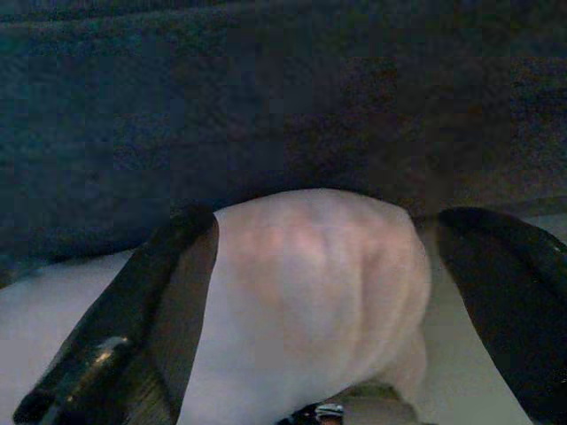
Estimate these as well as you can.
Prompt: Tell me how far into the scene pixel 540,251 sits, measured from the camera. I need it in cm. No need to be exact. Leave out the unit.
Response: 7

Prompt: How far is pixel 387,173 from where the picture was taken? I need it in cm. No need to be exact. Leave out the unit.
Response: 14

Prompt: What depth does the camera see pixel 424,186 at? I need it in cm. No need to be exact. Leave out the unit.
Response: 15

Prompt: What distance separates pixel 43,184 from pixel 424,186? I need it in cm. No need to be exact. Leave out the unit.
Response: 15

Prompt: Depth estimate for pixel 362,54, please. I need it in cm. No need to be exact. Leave out the unit.
Response: 10

